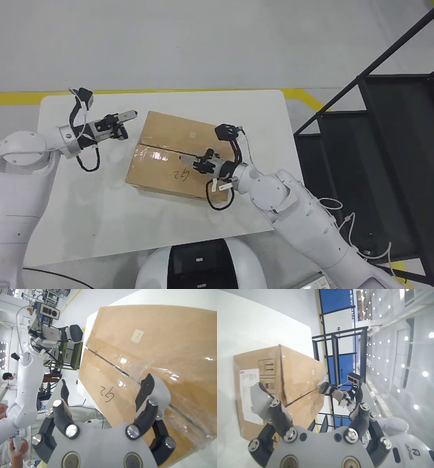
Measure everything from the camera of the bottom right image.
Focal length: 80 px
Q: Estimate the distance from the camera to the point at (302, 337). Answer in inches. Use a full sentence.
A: Along the camera's viewing axis, the point at (302, 337) is 20.7 in out.
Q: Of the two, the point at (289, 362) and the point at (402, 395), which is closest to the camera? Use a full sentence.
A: Comparing the point at (289, 362) with the point at (402, 395), the nearer to the camera is the point at (289, 362).
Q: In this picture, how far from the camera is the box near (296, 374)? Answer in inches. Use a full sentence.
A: The range from the camera to the box near (296, 374) is 7.8 in.
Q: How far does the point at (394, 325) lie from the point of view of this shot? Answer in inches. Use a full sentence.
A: The camera sees the point at (394, 325) at a depth of 165.0 in.
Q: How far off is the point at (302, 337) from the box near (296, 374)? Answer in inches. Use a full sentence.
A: A string stretched from the box near (296, 374) to the point at (302, 337) would measure 16.8 in.
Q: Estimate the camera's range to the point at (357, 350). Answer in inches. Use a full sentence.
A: Along the camera's viewing axis, the point at (357, 350) is 103.3 in out.
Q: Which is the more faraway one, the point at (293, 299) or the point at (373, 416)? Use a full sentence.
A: Of the point at (293, 299) and the point at (373, 416), the more remote from the camera is the point at (293, 299).
